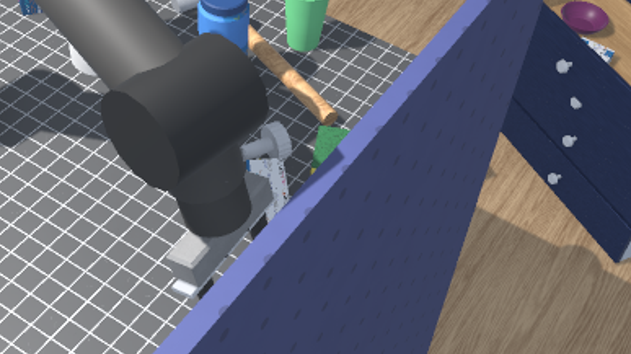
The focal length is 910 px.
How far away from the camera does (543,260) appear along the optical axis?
2159 mm

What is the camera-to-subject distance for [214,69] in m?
0.682

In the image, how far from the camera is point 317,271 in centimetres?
81.7

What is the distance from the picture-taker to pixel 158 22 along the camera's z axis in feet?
2.320

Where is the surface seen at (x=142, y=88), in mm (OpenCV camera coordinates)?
(-126, -64, 658)

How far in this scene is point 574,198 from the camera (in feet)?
7.287

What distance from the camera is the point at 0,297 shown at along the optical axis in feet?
3.266

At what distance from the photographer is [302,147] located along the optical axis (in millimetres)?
1186

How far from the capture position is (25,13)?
1.316 m

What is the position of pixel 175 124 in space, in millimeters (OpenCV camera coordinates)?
(-101, -38, 653)
